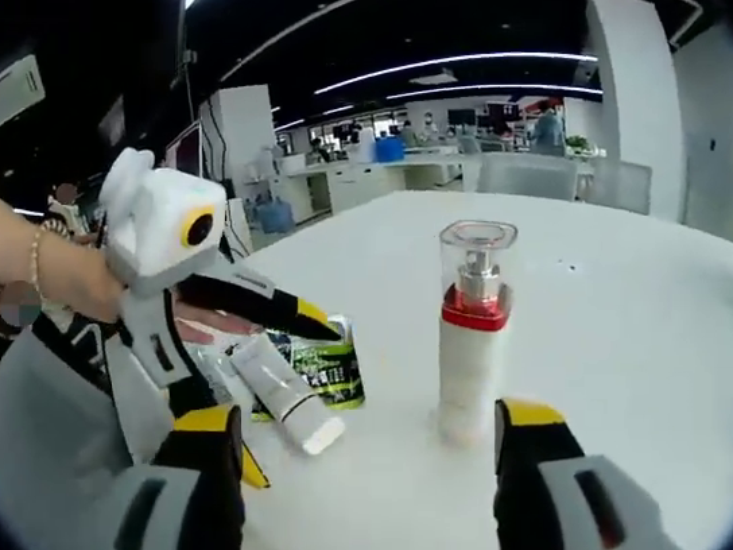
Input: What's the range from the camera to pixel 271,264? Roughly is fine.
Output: 61 centimetres
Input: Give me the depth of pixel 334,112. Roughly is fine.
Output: 521 centimetres
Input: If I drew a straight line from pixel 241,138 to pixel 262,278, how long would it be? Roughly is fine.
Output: 480 centimetres
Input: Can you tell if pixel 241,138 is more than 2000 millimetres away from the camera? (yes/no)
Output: yes
